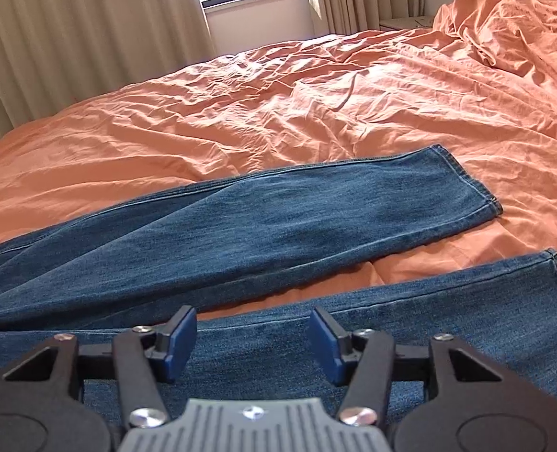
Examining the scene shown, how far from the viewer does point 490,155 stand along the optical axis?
1.468 feet

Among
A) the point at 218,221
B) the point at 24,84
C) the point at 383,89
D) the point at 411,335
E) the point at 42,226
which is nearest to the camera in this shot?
the point at 411,335

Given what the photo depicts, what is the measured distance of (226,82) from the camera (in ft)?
2.799

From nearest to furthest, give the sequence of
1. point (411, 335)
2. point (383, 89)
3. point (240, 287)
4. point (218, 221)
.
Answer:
point (411, 335), point (240, 287), point (218, 221), point (383, 89)

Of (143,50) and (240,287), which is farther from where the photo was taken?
(143,50)

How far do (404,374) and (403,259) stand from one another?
0.865 feet

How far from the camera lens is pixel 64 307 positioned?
33.3cm

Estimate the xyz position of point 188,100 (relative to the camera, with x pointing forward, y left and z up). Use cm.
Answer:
(81.8, 21.6, 30.6)

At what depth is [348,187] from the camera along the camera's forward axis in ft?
1.433

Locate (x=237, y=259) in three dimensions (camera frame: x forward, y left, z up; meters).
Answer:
(0.369, 0.042, -0.035)

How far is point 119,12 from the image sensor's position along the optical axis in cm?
132.0

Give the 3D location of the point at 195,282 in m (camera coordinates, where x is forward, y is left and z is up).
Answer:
(0.345, 0.082, -0.056)

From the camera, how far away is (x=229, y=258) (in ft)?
1.233

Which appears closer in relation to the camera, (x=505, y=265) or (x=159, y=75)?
(x=505, y=265)

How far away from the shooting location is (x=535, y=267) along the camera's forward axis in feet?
0.921

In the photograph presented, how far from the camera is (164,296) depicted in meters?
0.343

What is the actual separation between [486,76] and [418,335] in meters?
0.680

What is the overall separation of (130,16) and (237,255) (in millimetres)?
1532

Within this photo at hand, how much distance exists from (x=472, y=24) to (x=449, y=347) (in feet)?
3.768

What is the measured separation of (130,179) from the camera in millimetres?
545

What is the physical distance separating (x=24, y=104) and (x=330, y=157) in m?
1.755

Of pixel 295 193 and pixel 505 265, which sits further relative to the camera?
pixel 295 193

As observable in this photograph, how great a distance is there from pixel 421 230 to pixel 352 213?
80mm
